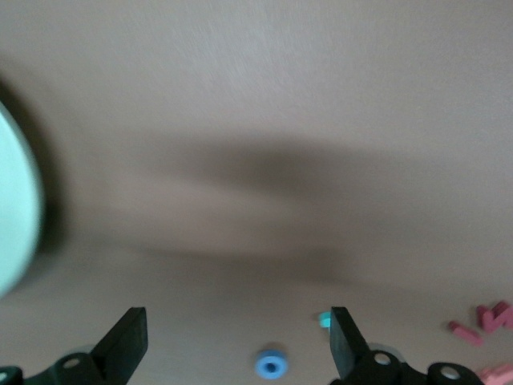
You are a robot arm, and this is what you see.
The green plate at (20,180): lateral and vertical shift needed to align the TCP, in centimeters?
Answer:
left by 15.6 centimetres, then up by 6.8 centimetres
How far from the camera would you say the green plate at (20,180) is, in centimeters?
Answer:
21.4 centimetres
